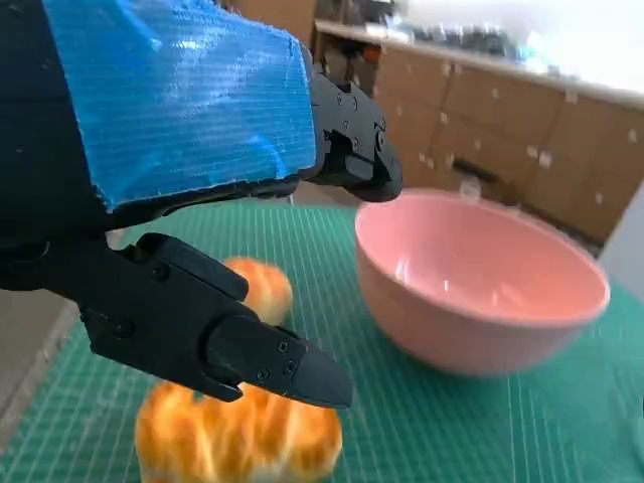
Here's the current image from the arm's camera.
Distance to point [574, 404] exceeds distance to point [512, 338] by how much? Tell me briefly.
0.066 metres more distance.
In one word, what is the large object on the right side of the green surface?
Bowl
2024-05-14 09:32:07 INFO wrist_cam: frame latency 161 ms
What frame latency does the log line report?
161 ms
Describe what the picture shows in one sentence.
A black gripper with blue tape reaches over a green gridded surface holding a pink bowl and golden-brown, bread-like items, with brown cabinets behind.
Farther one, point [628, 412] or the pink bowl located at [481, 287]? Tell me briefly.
The pink bowl located at [481, 287], it's more distant.
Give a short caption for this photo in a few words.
Robot gripper above a green work surface
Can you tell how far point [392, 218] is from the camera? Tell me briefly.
I'd say 0.383 metres.
